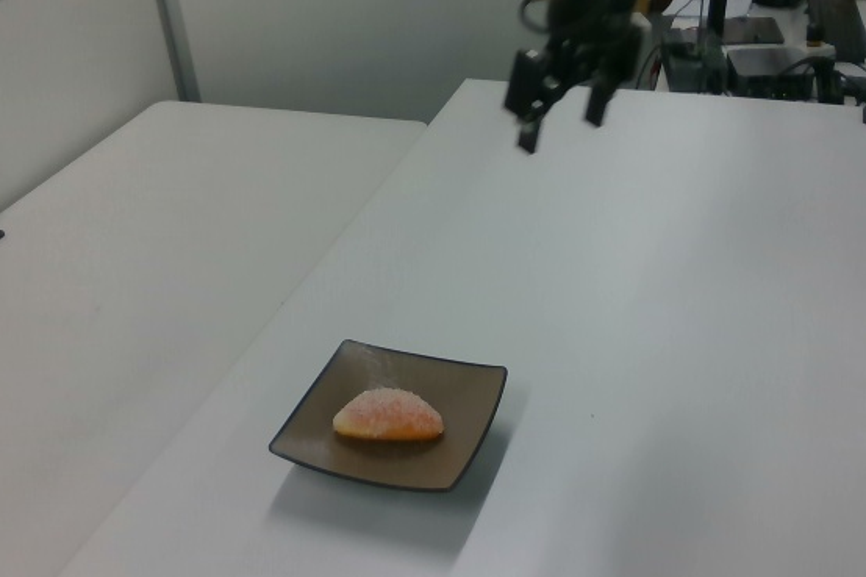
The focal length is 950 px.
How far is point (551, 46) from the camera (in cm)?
84.8
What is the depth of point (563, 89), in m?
0.86
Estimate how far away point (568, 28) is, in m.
0.83
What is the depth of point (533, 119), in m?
0.88
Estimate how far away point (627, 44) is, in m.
0.90
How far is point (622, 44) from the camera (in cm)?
89.9
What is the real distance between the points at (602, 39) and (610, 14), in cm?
2.3
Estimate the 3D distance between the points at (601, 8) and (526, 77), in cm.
8.5
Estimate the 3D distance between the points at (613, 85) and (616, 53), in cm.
3.0
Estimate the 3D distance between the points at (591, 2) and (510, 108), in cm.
11.7
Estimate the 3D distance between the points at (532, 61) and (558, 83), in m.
0.05
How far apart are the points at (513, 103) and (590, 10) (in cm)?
10.6
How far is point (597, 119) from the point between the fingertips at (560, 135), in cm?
4.4
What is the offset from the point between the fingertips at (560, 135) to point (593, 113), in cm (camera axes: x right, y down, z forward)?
3.5, -2.5, 1.3
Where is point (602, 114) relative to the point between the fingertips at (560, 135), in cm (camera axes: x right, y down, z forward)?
4.2, -2.1, 0.5
